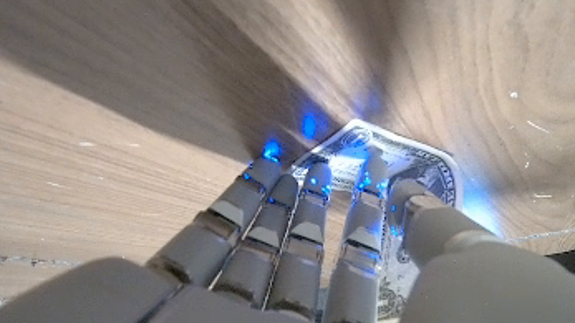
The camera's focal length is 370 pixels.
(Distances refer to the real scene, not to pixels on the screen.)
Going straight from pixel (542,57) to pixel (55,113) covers 17 cm.
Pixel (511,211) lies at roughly 30 cm from the camera.
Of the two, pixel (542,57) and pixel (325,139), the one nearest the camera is pixel (542,57).
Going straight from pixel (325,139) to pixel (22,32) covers 11 cm.
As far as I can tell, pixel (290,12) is 11 cm from the camera.
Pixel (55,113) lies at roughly 15 cm from the camera.
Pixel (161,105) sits 14 cm from the camera.
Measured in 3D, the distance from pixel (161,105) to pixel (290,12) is 6 cm.
